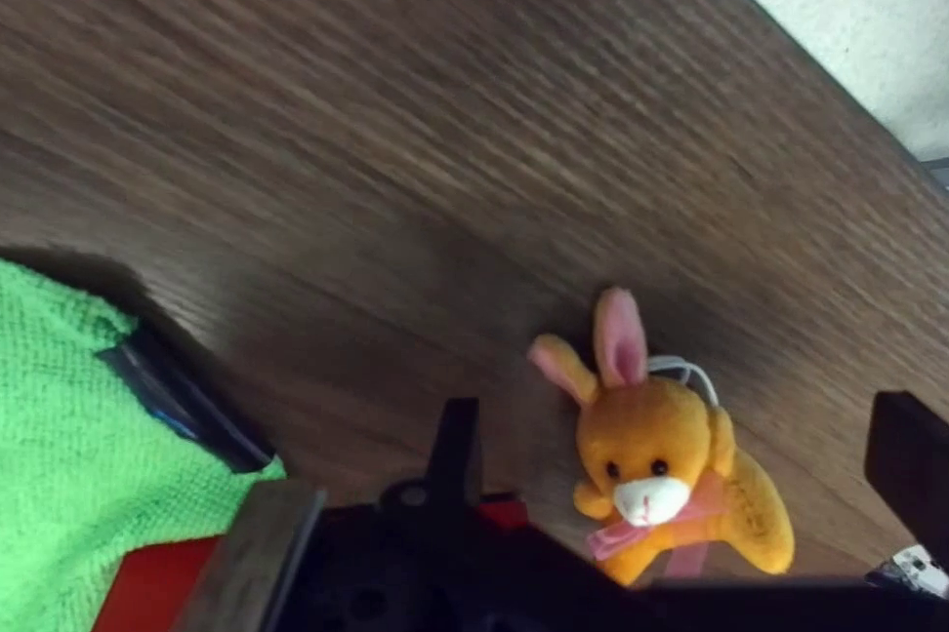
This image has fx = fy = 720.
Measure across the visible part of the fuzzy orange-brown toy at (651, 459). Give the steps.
Physical size ≈ 4.9 cm
Opposite edges: (577, 508), (724, 411)
Apparent size = √((724 - 577)² + (508 - 411)²) = 176 px
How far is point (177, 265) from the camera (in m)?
0.163
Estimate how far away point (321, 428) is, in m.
0.198
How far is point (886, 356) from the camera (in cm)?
21.0
